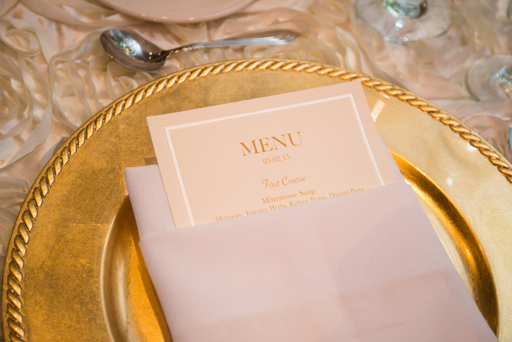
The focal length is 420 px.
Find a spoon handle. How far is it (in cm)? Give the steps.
Position in the image: (243, 41)
Edges: (168, 52), (296, 35)
Span in the image = √((296 − 168)² + (52 − 35)²) = 129 px
Physical span ≈ 9.6 cm
Distance = focal length × physical span / span in the image = 420 × 9.6 / 129 = 31.3 cm
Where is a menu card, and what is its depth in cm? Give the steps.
Position in the image: (268, 152)
Edges: (161, 169), (378, 136)
Span in the image = √((378 − 161)² + (169 − 136)²) = 219 px
Physical span ≈ 12.2 cm
Distance = focal length × physical span / span in the image = 420 × 12.2 / 219 = 23.4 cm
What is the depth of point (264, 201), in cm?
22.5
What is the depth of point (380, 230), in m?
0.224
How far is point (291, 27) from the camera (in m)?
0.321
